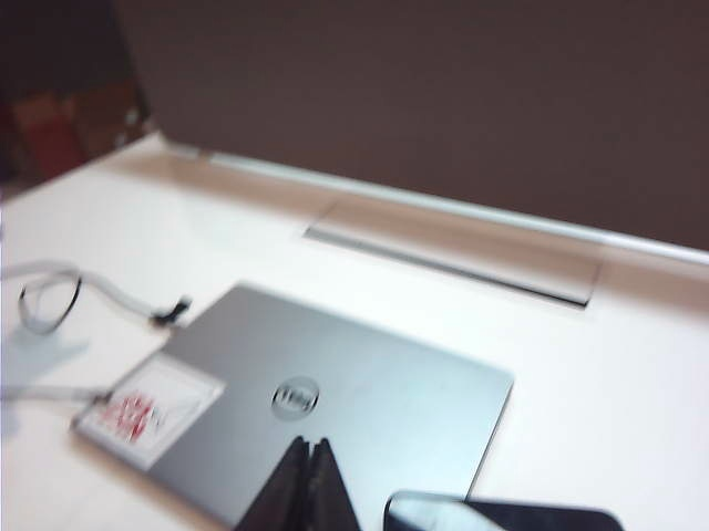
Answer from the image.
Which way should the end effector shift to line up with the phone at (412, 511), left or right? -> right
The distance from the gripper fingertips to the laptop at (267, 370) is what, in cm? A rough figure will do. -> 39
Would a 30 centimetres advance of the TCP along its approach vector fall short of the phone at (412, 511)? -> no
The phone at (412, 511): does the gripper go up or down in its camera picture to point straight at it? -> down
